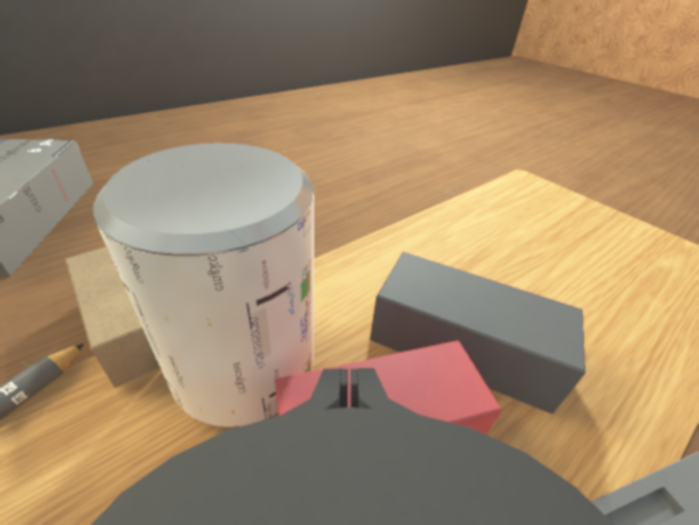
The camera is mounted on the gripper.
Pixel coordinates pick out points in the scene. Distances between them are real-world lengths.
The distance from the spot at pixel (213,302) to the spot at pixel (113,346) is 88 mm.
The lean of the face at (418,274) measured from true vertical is 90 deg.
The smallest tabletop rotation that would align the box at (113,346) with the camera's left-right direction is 53 deg.
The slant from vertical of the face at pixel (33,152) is 90 deg.
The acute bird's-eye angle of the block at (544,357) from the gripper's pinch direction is 25 deg.
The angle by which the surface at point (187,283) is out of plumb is 0 deg.
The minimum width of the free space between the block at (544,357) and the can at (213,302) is 34 mm.
